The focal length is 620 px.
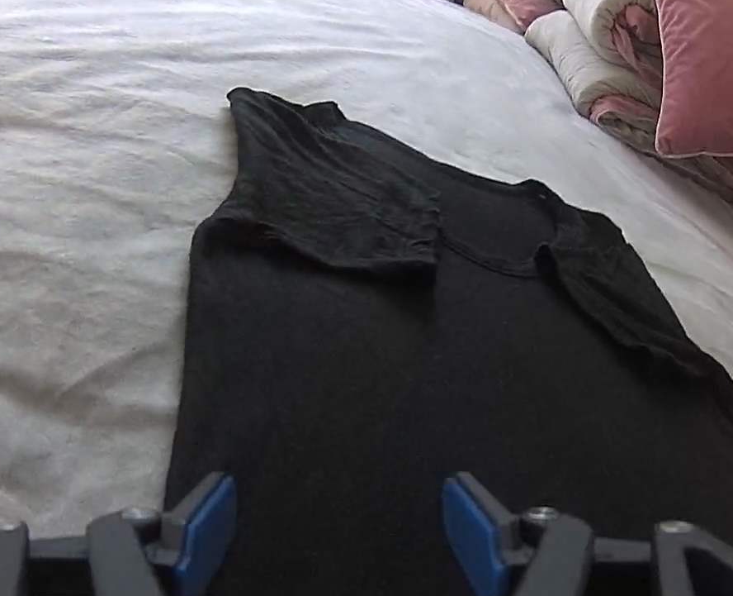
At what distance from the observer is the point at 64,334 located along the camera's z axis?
0.198m

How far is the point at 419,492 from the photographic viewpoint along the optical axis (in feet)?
0.678

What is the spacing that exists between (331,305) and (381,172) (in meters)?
0.142

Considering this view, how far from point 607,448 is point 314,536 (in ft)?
0.539

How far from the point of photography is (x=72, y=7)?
44.7 cm

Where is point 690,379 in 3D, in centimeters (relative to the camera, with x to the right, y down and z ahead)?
(21.5, 5.0, 36.6)

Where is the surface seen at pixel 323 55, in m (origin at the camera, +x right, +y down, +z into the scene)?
(-0.041, -0.240, 0.577)

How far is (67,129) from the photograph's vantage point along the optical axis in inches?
11.88

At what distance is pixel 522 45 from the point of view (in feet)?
4.281

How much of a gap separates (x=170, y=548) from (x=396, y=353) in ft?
0.574

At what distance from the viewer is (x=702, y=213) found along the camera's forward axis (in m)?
0.782

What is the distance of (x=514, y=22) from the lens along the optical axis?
1663mm

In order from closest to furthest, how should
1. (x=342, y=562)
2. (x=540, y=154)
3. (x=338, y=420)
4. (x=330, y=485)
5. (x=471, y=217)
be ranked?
(x=342, y=562)
(x=330, y=485)
(x=338, y=420)
(x=471, y=217)
(x=540, y=154)

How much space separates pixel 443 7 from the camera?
1254 millimetres

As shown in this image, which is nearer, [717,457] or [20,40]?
[717,457]

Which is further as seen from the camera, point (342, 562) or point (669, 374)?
point (669, 374)

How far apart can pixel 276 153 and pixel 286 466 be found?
21.1 cm

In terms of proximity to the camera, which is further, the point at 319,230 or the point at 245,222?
the point at 319,230

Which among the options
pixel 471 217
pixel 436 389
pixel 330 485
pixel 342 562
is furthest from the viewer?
pixel 471 217

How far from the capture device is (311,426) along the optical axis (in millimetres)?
210

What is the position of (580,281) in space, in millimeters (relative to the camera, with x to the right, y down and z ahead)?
(143, -12, 396)

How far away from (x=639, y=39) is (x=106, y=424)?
99.0 cm

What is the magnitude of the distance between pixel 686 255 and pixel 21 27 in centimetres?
64.4
